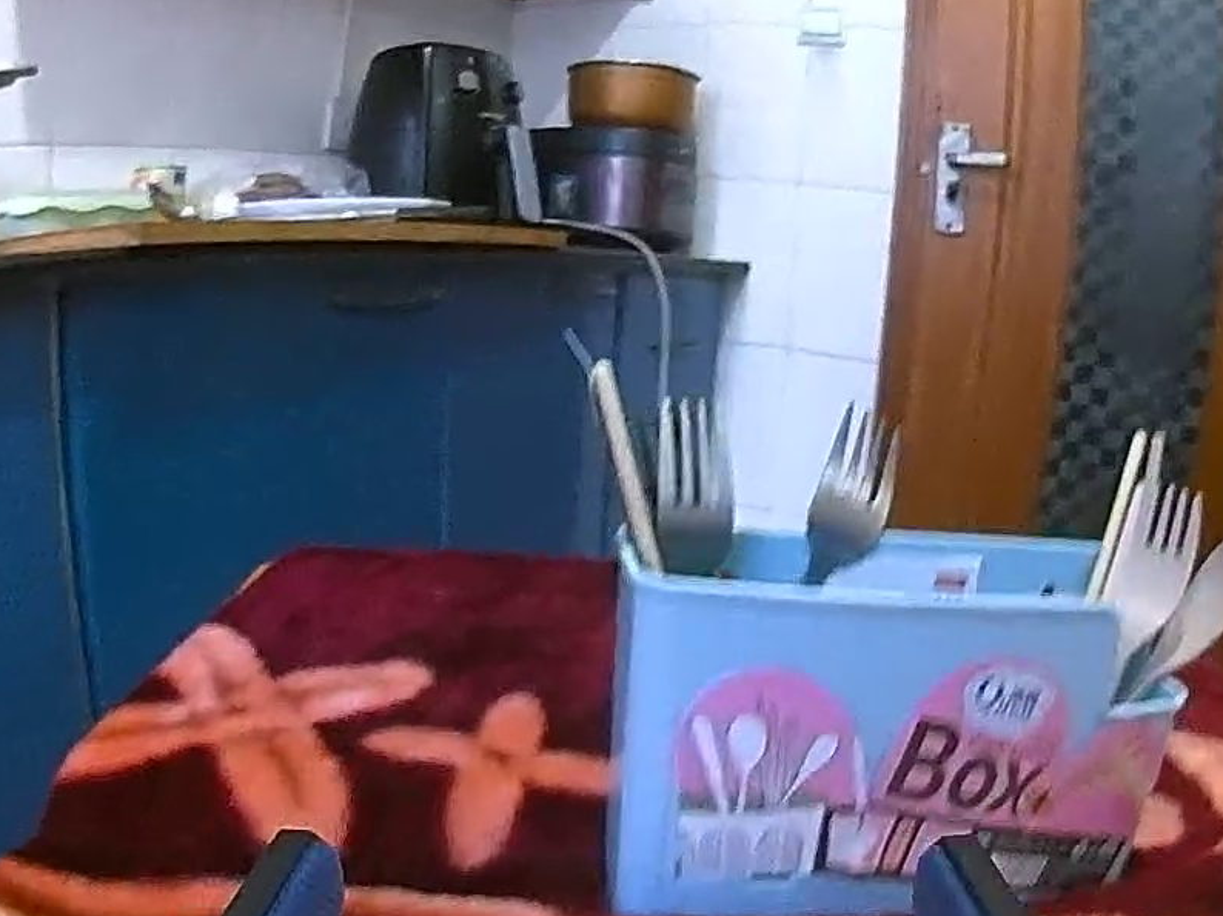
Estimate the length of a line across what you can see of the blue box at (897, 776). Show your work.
Real span ≈ 12.4 cm
Edge pixels: (897, 533), (897, 912)
Span in the image = 912 - 533 = 379 px
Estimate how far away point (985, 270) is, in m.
1.340
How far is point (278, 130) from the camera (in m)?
1.239
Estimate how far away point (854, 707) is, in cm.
25.7
